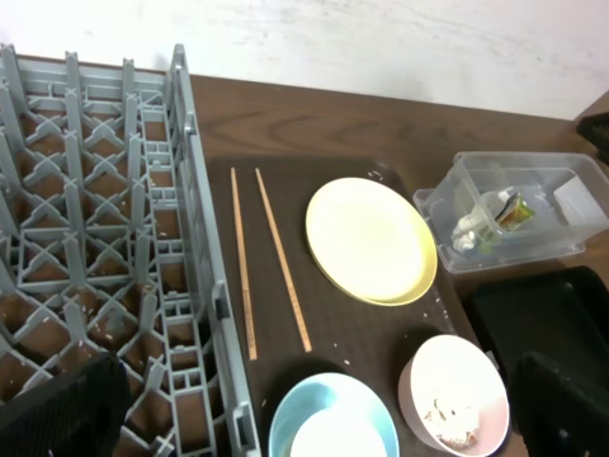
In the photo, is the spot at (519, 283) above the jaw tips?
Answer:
Yes
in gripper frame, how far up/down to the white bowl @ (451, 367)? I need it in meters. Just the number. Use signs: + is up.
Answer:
-0.270
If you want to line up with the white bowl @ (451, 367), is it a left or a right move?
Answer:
right
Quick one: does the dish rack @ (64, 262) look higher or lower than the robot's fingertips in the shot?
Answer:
Higher
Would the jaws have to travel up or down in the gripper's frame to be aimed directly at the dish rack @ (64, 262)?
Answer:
down
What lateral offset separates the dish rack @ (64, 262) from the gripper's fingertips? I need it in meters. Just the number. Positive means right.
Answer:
-0.231
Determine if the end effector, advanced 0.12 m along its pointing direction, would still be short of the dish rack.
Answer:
Yes
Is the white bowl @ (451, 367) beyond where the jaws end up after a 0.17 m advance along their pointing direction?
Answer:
Yes
